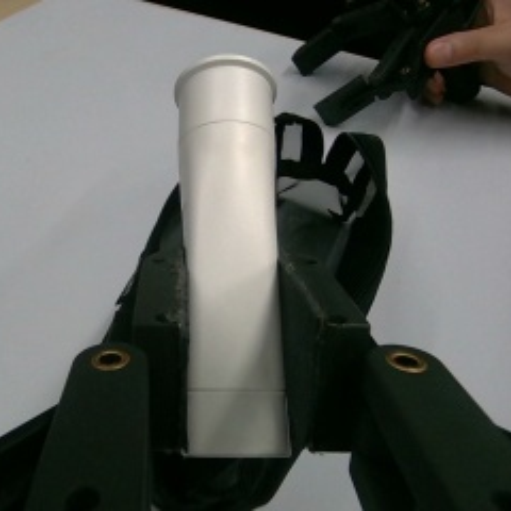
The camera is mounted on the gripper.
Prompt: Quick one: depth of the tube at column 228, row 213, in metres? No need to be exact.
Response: 0.11 metres

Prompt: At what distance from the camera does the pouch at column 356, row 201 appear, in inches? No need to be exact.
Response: 11 inches

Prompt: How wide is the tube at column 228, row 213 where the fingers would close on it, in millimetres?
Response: 20 millimetres

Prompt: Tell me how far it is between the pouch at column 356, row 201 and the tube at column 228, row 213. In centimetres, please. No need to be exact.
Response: 18 centimetres

